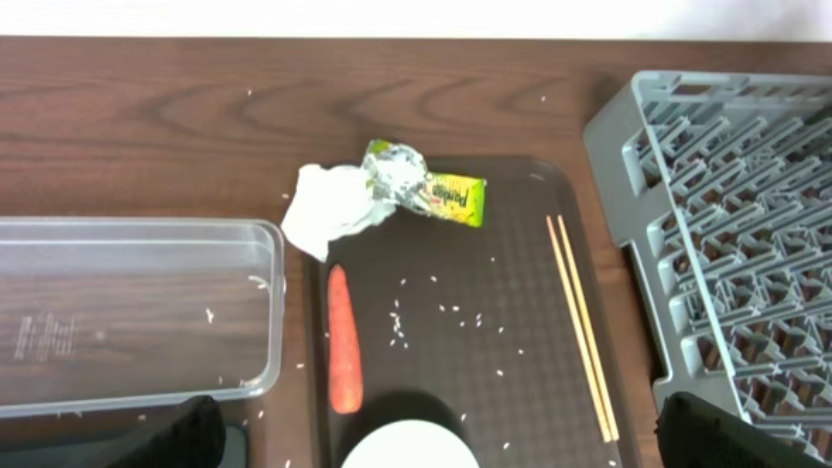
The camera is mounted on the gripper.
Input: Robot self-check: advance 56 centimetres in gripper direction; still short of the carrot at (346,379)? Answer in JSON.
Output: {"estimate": false}
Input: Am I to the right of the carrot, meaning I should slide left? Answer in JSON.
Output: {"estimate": true}
